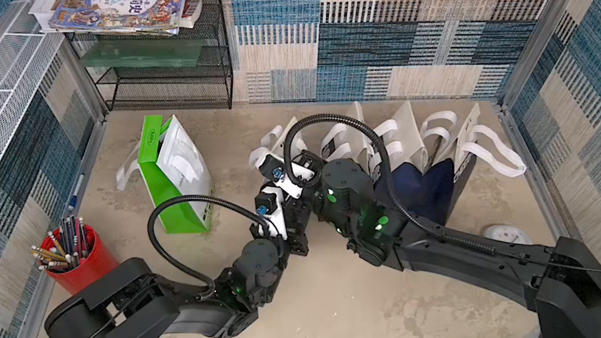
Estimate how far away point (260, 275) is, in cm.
64.5
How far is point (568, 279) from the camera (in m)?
0.503
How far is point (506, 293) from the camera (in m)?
0.497
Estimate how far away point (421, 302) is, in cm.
87.4
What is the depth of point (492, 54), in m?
1.158
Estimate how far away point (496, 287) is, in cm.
50.3
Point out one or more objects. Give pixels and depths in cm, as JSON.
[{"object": "green folder on shelf", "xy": [125, 53], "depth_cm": 100.0}, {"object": "black wire mesh shelf", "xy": [192, 67], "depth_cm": 96.3}]
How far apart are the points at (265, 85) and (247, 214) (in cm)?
62.2
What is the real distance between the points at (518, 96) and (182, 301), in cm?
110.9
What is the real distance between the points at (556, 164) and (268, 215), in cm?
78.7
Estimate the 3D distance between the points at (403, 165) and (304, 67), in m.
0.469
